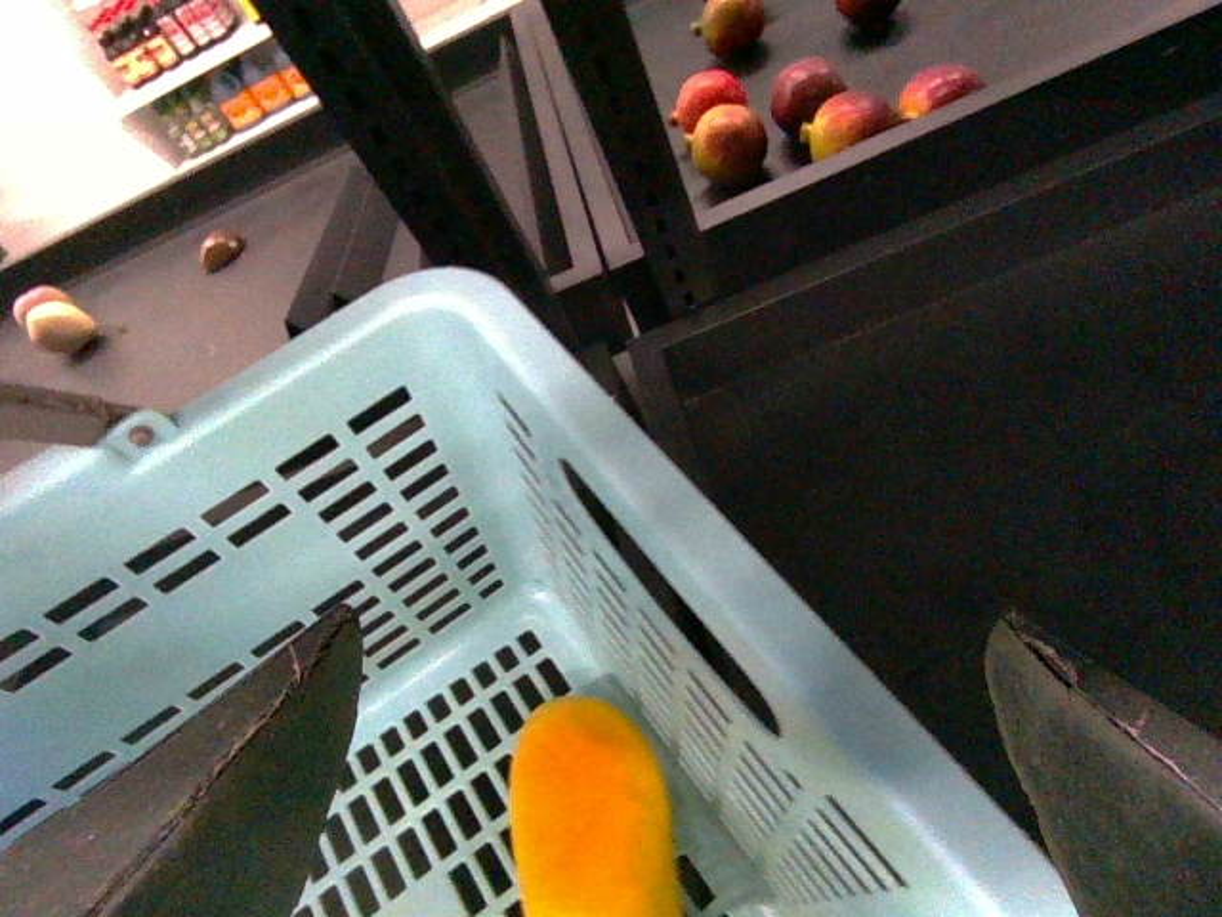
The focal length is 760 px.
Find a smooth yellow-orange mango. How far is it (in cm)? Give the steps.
Position in the image: (592, 830)
Opposite edges: (510, 820), (667, 801)
Apparent size = √((667 − 510)² + (820 − 801)²) = 158 px
True size ≈ 6.4 cm
Distance from the camera = focal length × true size ÷ apparent size = 760 × 6.4 ÷ 158 = 30.8 cm
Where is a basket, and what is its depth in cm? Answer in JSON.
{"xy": [417, 467], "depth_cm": 31.2}
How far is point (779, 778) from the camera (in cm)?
21.2
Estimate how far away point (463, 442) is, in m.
0.312
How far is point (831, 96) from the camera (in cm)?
77.2
